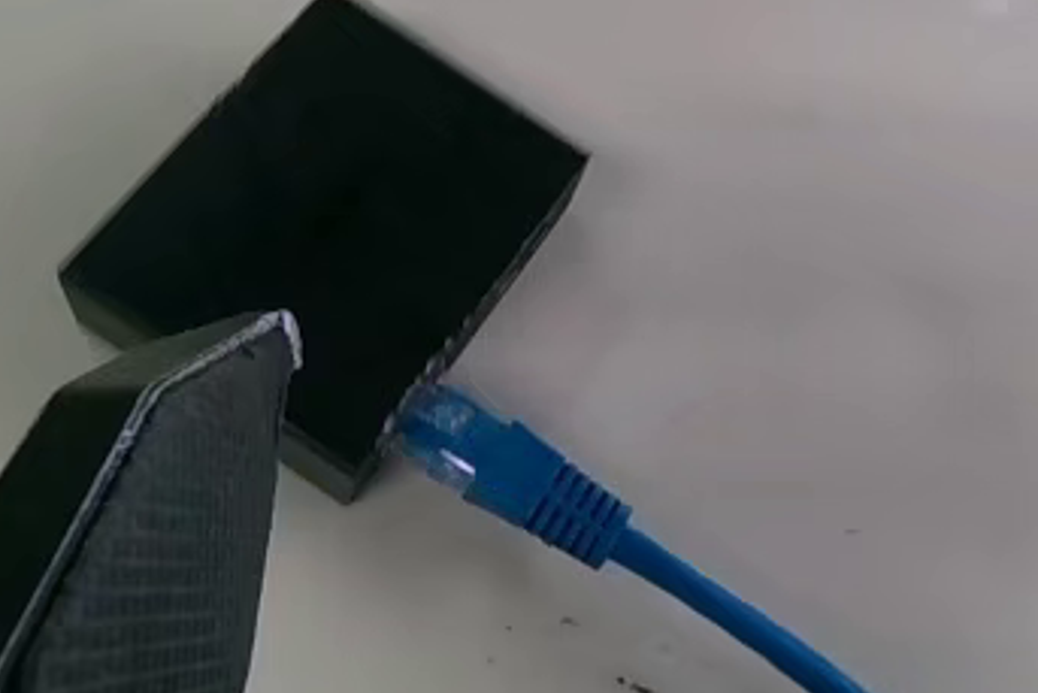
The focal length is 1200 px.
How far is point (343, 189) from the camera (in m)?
0.165
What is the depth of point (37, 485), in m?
0.068
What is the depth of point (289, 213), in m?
0.162
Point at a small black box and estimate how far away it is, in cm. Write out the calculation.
Pixel: (361, 189)
Edge pixels: (190, 134), (469, 337)
Span in pixels = sqrt((469 - 190)^2 + (337 - 134)^2) = 345 px
True span: about 4.7 cm
Depth = focal length * true span / span in pixels = 1200 * 4.7 / 345 = 16.3 cm
